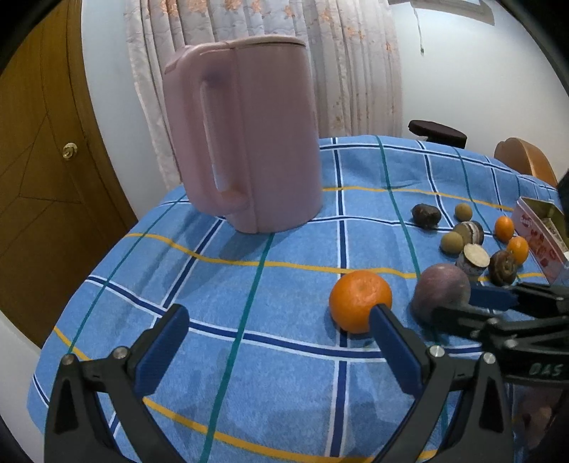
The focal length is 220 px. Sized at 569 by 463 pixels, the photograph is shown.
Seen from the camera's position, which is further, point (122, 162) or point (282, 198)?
point (122, 162)

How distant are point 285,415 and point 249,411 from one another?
23mm

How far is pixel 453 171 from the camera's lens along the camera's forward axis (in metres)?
0.259

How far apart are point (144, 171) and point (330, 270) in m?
0.846

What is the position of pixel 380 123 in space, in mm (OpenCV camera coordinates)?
(956, -1125, 1644)

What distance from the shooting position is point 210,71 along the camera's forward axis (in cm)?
12.8

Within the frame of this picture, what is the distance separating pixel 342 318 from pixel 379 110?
82.74 inches

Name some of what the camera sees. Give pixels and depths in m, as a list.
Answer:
- pink jug (245,139): 0.185 m

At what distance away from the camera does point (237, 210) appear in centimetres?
21.6

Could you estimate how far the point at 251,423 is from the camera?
10.1cm

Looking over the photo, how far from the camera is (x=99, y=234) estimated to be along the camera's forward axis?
61.4 cm

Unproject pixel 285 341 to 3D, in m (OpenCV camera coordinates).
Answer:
(0.006, 0.072, 0.149)

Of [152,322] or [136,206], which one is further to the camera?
[136,206]

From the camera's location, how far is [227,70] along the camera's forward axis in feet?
0.449

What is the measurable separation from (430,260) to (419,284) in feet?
0.223

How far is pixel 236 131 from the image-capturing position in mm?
180

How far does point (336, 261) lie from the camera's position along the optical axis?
203 millimetres

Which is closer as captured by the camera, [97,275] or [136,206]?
[97,275]
